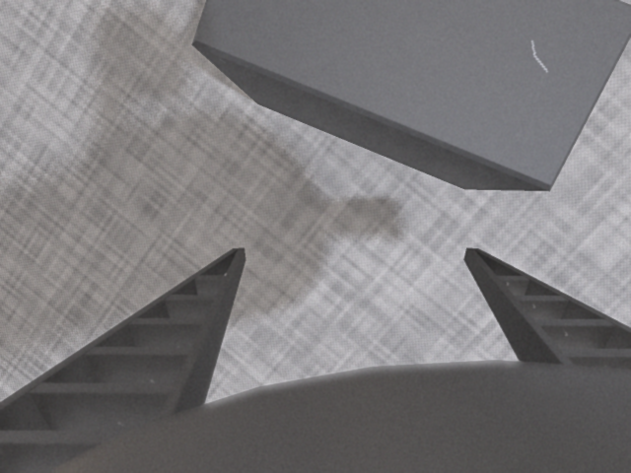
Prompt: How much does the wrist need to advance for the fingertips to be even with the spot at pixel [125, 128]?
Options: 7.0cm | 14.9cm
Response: 7.0cm

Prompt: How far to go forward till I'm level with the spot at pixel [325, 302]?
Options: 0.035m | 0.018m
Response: 0.035m

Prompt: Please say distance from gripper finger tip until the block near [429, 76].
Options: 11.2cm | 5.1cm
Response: 5.1cm

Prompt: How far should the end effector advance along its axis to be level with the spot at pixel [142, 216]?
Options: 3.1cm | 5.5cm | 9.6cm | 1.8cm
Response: 5.5cm

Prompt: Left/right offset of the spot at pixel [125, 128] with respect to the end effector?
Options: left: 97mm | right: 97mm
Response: left: 97mm

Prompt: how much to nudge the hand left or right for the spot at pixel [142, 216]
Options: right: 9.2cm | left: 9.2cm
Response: left: 9.2cm

